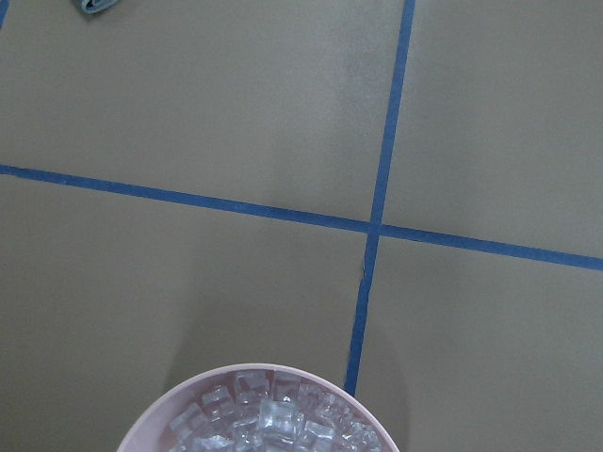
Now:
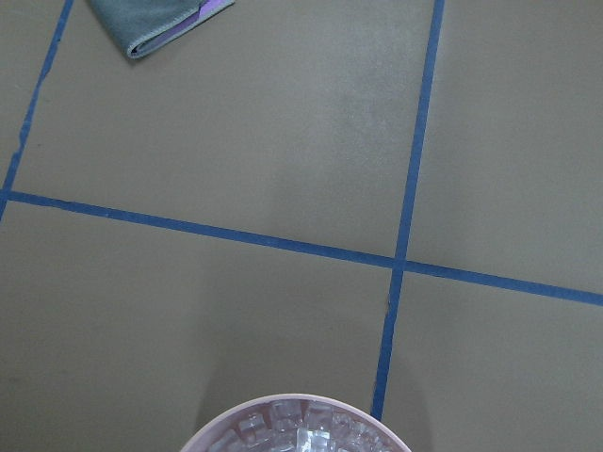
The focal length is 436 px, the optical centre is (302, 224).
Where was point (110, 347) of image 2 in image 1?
[71, 321]
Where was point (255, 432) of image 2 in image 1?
[220, 406]
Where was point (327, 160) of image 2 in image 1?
[298, 119]
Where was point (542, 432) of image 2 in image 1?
[523, 401]
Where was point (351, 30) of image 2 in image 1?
out of view
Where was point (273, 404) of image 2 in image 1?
[237, 375]
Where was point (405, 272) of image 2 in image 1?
[381, 237]
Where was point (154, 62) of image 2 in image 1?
[112, 17]
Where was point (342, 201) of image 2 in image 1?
[314, 163]
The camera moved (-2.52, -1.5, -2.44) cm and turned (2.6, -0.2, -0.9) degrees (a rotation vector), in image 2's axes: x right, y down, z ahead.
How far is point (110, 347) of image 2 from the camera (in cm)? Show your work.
Match in image 1: (71, 321)
Lens distortion: small
Without the rotation = (71, 321) rotated by (-2.6, 0.2, 0.9) degrees = (69, 338)
Parallax in x = 69 - 110 = -41 px
Pixels from centre = 69 - 302 = -233 px
Depth = (focal length · move right - pixels from centre · move ahead) / parallax = (436 · (-2.52) - (-233) · (-2.44)) / (-41) = (-1098.72 - 568.52) / (-41) = -1667.24 / (-41) = 40.7 cm
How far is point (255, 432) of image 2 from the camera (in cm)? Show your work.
Match in image 1: (220, 406)
Lens distortion: small
Without the rotation = (220, 406) rotated by (-2.6, 0.2, 0.9) degrees = (217, 428)
Parallax in x = 217 - 255 = -38 px
Pixels from centre = 217 - 302 = -85 px
Depth = (focal length · move right - pixels from centre · move ahead) / parallax = (436 · (-2.52) - (-85) · (-2.44)) / (-38) = (-1098.72 - 207.4) / (-38) = -1306.12 / (-38) = 34.4 cm
